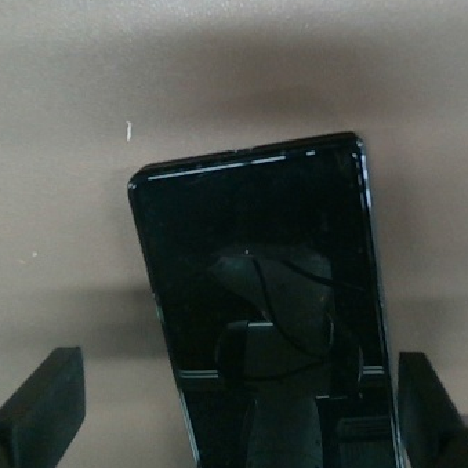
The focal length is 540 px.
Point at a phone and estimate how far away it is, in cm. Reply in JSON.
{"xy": [257, 235], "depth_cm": 15.8}
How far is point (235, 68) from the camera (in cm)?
15.7
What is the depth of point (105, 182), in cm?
16.7
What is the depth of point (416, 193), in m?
0.168
